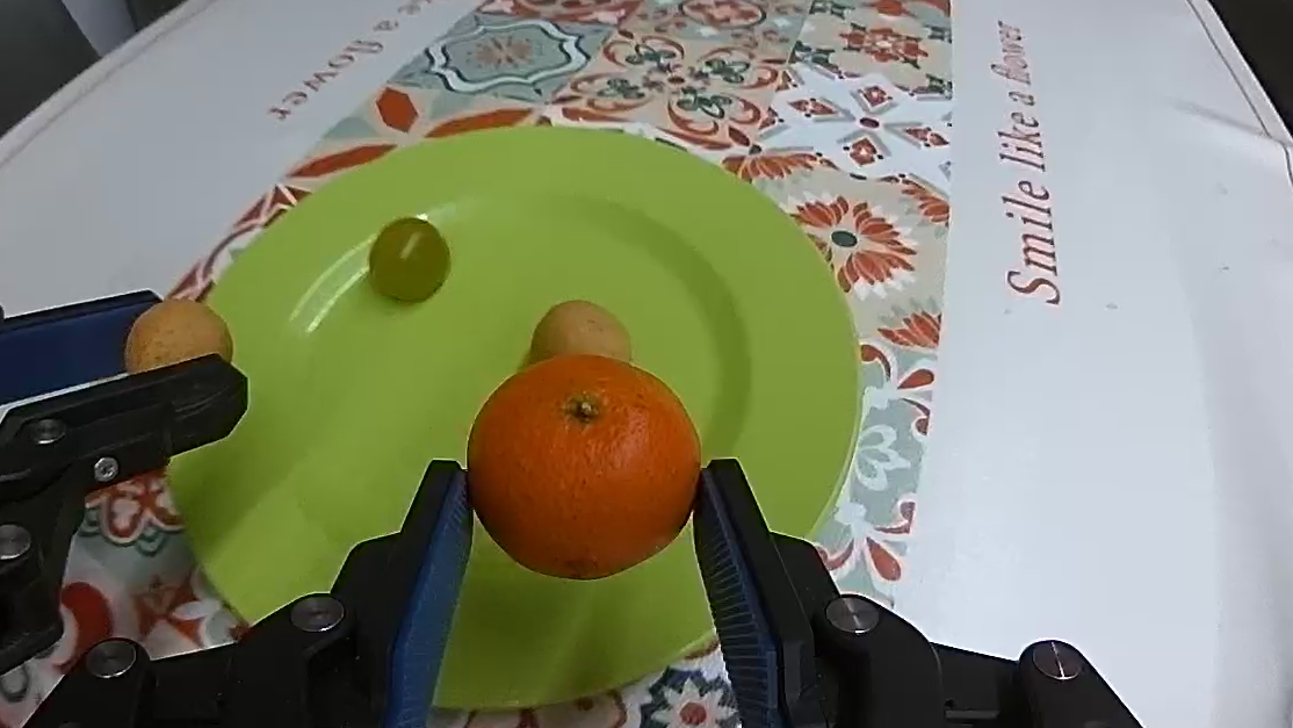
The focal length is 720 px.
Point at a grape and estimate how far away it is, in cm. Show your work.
Location: (409, 257)
Opposite edges: (408, 217), (408, 304)
Span in pixels = 304 - 217 = 87 px
Real span ≈ 3.0 cm
Depth = focal length × real span / span in pixels = 720 × 3.0 / 87 = 24.8 cm
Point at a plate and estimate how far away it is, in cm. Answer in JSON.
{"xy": [688, 229], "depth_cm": 25.2}
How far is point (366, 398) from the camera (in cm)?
22.0
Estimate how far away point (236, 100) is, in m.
0.377
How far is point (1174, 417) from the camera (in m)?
0.193
